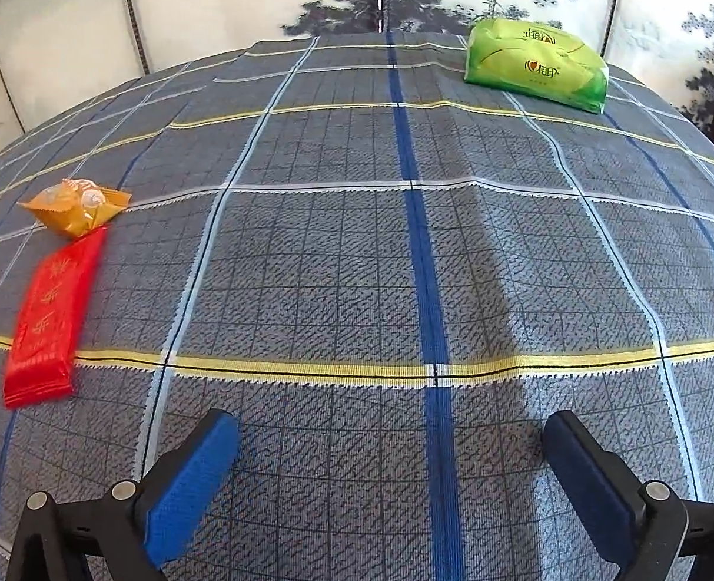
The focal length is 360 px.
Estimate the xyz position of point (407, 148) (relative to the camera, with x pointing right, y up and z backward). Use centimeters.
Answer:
(3.0, 8.8, -21.1)

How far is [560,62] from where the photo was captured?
0.237 m

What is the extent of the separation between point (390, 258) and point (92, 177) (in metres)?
0.276

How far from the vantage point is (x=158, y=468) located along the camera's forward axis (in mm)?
73

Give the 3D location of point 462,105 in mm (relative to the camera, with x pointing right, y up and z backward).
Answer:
(80, 147, -251)

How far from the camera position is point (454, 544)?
0.085 metres

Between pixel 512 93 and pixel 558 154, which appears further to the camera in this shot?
pixel 512 93

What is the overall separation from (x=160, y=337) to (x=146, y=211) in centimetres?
10.0

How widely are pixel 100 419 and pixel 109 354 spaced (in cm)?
3.1

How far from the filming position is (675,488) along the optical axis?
7.9 cm

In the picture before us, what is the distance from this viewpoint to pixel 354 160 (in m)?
0.204

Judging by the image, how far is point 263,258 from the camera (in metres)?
0.160

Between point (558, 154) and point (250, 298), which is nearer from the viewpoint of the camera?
point (250, 298)

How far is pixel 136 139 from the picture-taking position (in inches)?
10.74

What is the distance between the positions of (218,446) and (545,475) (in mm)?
102

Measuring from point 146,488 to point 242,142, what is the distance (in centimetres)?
22.7

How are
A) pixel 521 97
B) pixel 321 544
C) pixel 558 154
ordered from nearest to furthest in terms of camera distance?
1. pixel 321 544
2. pixel 558 154
3. pixel 521 97

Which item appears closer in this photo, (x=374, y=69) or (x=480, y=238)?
(x=480, y=238)

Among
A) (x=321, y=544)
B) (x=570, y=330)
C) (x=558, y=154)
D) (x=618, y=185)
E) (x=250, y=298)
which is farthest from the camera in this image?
(x=558, y=154)

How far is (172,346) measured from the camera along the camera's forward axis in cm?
13.5

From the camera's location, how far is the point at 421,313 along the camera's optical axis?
0.136 m

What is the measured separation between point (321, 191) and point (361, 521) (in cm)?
15.6

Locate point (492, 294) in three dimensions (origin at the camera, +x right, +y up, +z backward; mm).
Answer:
(54, -1, -138)
